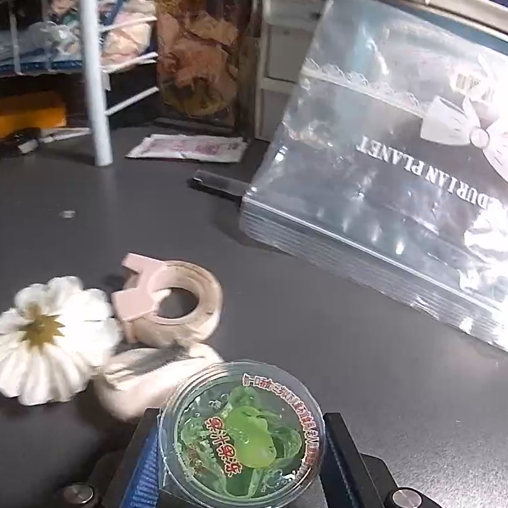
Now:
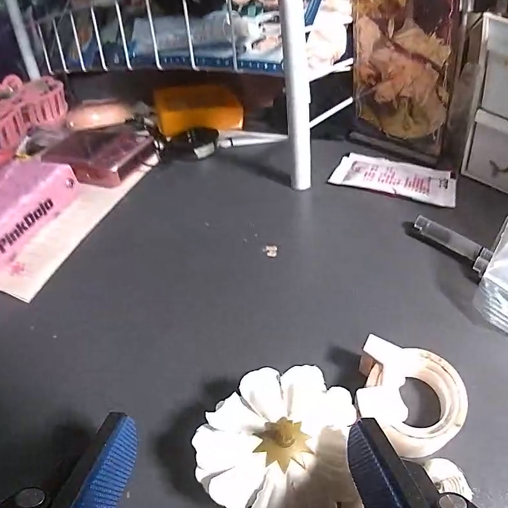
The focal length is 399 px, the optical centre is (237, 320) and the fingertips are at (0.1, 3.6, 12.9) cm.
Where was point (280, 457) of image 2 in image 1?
[38, 342]
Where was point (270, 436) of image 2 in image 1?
[30, 327]
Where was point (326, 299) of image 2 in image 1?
[109, 242]
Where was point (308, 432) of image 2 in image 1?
[63, 322]
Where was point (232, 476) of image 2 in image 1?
[5, 365]
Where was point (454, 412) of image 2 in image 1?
[206, 304]
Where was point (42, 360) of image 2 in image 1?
out of view
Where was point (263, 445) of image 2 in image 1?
[26, 335]
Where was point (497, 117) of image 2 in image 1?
[281, 81]
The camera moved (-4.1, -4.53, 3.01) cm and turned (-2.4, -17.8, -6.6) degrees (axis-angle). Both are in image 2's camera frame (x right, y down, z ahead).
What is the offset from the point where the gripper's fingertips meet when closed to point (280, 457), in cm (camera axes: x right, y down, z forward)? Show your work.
Match in image 1: (38, 342)
Lens distortion: significant, but it mostly cancels in the depth
With the camera's turn undone = (38, 342) rotated by (2.4, 17.8, 6.6) degrees = (176, 310)
Shift in y = 310 − 457 = -147 px
Pixels from centre = 310 − 320 = -10 px
Depth = (focal length × move down − pixels from centre × move ahead) ÷ shift = (399 × (-4.53) − (-10) × 3.01) ÷ (-147) = (-1807.47 − (-30.1)) ÷ (-147) = -1777.37 ÷ (-147) = 12.1 cm
Right of the camera ≈ 1.4 cm
Down from the camera ≈ 4.4 cm
From the fingertips = (right, down, depth) − fingertips = (1.4, 4.4, 12.1) − (0.1, 3.6, 12.9) = (1.3, 0.8, -0.8) cm
Would closing now pinch that exact spot? yes
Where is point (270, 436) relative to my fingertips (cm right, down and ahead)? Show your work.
Match in image 1: (30, 327)
Lens distortion: significant, but it mostly cancels in the depth
With the camera's turn undone = (30, 327) rotated by (2.4, 17.8, 6.6) degrees = (170, 296)
Shift in y = 296 − 436 = -140 px
Pixels from centre = 296 − 320 = -24 px
Depth = (focal length × move down − pixels from centre × move ahead) ÷ shift = (399 × (-4.53) − (-24) × 3.01) ÷ (-140) = (-1807.47 − (-72.24)) ÷ (-140) = -1735.23 ÷ (-140) = 12.4 cm
Right of the camera = (x − centre x) × depth ÷ focal length = (270 − 237) × 12.4 ÷ 399 = 1.0 cm
Down from the camera = (y − centre y) × depth ÷ focal length = (436 − 320) × 12.4 ÷ 399 = 3.6 cm
From the fingertips = (right, down, depth) − fingertips = (1.0, 3.6, 12.4) − (0.1, 3.6, 12.9) = (0.9, 0.0, -0.5) cm
Would closing now pinch that exact spot? yes
